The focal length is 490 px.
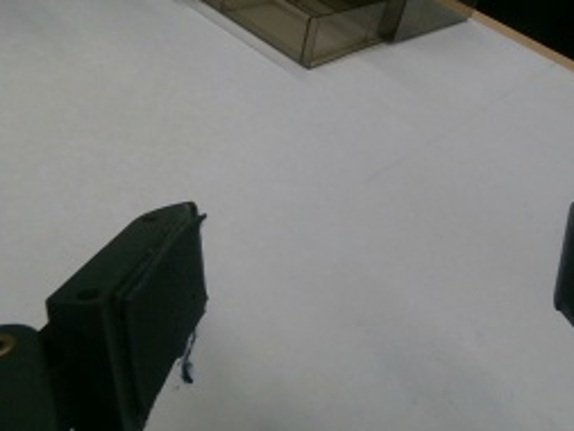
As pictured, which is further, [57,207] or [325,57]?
[325,57]

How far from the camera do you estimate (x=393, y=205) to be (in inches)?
8.52

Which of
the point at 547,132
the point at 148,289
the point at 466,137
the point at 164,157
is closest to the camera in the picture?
the point at 148,289

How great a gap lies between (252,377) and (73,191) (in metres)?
0.096

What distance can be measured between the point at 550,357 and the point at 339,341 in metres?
0.080

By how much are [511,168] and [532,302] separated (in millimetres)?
96

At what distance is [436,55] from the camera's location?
1.152ft

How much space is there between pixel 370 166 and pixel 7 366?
0.192 m

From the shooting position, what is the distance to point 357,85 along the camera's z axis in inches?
11.52

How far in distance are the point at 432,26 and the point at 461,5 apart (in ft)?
0.136

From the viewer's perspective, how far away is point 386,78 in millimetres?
308

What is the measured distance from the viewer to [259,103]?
0.842 ft

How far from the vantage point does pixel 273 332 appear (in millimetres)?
159

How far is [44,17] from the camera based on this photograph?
275 millimetres

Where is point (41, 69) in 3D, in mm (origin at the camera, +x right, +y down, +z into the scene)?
(-112, -67, 240)

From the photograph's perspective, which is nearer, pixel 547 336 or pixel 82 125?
pixel 547 336

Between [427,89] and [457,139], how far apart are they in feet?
0.172

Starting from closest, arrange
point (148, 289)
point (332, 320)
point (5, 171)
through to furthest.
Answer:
point (148, 289), point (332, 320), point (5, 171)

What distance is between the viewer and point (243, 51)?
0.294 m

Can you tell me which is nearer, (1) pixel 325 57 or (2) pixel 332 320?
(2) pixel 332 320

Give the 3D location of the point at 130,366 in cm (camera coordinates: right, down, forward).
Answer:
(-2.2, 2.1, 7.1)

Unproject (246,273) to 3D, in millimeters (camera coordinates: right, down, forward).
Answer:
(-14, 20, 175)

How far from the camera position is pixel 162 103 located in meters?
0.239
